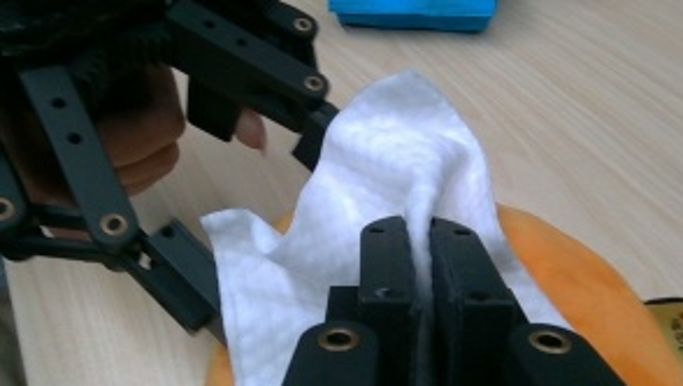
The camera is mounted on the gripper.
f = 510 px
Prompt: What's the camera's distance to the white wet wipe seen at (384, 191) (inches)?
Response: 5.2 in

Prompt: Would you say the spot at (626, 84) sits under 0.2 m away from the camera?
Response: No

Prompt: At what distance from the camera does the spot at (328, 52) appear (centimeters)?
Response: 34.6 cm

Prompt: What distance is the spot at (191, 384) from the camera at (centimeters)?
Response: 20.0 cm

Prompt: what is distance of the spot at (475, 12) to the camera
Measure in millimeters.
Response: 327 mm

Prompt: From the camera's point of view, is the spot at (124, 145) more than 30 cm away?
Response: No

